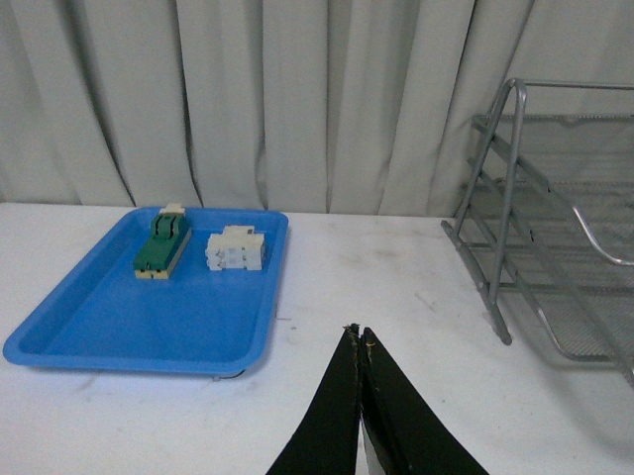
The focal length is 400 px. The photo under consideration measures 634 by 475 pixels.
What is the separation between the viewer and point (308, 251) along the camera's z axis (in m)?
0.598

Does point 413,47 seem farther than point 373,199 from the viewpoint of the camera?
No

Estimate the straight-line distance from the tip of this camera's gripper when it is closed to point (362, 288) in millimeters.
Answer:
432

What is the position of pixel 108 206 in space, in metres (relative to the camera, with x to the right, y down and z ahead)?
(-0.369, -0.066, 0.696)

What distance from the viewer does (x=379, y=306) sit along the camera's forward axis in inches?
19.75

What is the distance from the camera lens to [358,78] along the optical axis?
0.549m

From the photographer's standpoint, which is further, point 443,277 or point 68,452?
point 443,277

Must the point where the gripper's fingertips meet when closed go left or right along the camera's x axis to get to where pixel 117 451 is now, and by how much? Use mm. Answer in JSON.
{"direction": "left", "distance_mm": 179}

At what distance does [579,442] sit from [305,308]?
0.304 meters

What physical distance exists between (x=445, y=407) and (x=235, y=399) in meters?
0.204

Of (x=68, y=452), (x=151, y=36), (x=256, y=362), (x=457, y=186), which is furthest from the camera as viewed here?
(x=457, y=186)

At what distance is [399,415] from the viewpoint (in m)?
0.069

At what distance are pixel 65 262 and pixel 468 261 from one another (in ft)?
1.911

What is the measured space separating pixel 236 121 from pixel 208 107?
0.043 m

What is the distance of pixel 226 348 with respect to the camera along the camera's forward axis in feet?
1.416

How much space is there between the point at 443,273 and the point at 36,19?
64.4cm

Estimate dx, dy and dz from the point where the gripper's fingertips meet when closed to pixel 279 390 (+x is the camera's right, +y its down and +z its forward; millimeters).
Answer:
(-45, 124, 289)

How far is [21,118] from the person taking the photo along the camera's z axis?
0.600 metres

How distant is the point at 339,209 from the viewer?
691 millimetres

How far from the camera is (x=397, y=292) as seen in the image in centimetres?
52.6

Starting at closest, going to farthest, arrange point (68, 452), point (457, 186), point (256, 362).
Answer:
point (68, 452) < point (256, 362) < point (457, 186)

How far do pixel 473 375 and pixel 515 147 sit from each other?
0.795 feet

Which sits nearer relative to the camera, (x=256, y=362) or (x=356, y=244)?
(x=256, y=362)

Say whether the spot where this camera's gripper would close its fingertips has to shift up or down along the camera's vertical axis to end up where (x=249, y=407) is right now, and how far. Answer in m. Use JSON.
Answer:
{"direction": "down", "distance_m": 0.134}

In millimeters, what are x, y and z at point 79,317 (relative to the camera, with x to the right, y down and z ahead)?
(-282, 88, 467)

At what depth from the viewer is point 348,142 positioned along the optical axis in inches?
23.98

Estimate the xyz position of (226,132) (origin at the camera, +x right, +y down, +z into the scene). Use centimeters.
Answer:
(-13.6, -16.8, 59.6)
